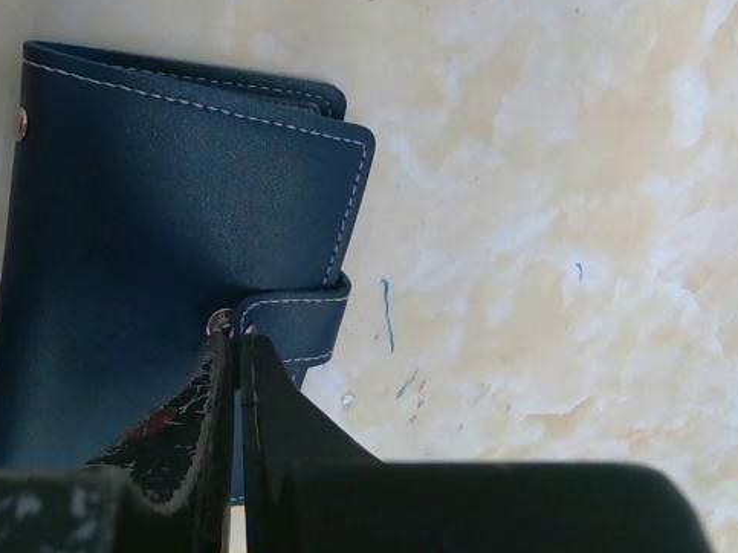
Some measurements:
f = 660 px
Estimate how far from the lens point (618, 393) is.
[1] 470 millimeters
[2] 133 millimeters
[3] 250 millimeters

[3]

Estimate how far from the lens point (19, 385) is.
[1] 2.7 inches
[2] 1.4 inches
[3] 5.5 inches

[3]

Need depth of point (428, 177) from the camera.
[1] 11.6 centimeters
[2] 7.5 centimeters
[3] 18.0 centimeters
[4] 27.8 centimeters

[3]

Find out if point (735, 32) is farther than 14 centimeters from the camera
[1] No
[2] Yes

[2]

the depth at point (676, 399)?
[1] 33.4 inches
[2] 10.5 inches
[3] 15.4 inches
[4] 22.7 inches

[2]

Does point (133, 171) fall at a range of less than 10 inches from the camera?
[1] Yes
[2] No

[1]

